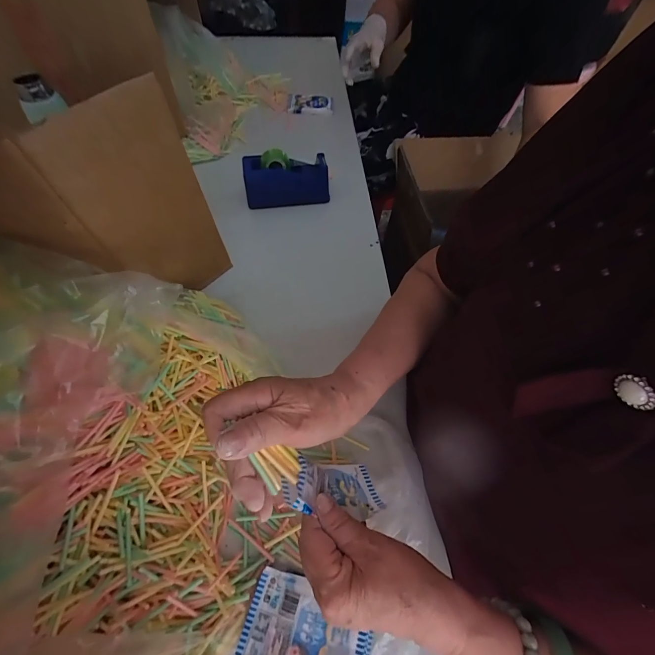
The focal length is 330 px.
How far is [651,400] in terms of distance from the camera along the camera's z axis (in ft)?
0.56

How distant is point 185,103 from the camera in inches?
26.83

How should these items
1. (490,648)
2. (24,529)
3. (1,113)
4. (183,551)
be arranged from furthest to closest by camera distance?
(183,551) → (24,529) → (1,113) → (490,648)

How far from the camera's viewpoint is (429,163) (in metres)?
0.82

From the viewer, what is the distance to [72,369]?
28.6cm

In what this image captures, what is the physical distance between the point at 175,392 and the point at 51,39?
613 mm

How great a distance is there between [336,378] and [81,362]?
231 millimetres

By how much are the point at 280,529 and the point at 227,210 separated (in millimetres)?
515

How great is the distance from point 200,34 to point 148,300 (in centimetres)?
82.4

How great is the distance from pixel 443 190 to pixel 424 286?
22.08 inches

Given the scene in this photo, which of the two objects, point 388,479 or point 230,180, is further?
point 230,180

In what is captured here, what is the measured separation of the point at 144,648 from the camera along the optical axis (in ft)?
0.80

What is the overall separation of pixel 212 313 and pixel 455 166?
72.0 centimetres

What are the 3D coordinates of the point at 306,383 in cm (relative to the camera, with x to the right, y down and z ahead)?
(-1.7, 4.4, 25.4)

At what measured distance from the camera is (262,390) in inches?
9.48

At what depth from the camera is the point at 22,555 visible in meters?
0.25

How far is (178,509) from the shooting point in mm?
331

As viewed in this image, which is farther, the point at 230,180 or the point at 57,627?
the point at 230,180

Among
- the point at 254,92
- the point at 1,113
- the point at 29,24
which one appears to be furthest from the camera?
the point at 254,92

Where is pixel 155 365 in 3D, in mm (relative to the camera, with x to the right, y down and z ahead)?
(-199, 44, 371)

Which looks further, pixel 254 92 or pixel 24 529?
pixel 254 92

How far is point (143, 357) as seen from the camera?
0.36m

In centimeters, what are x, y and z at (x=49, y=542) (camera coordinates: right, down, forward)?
(-23.3, 18.1, 26.4)
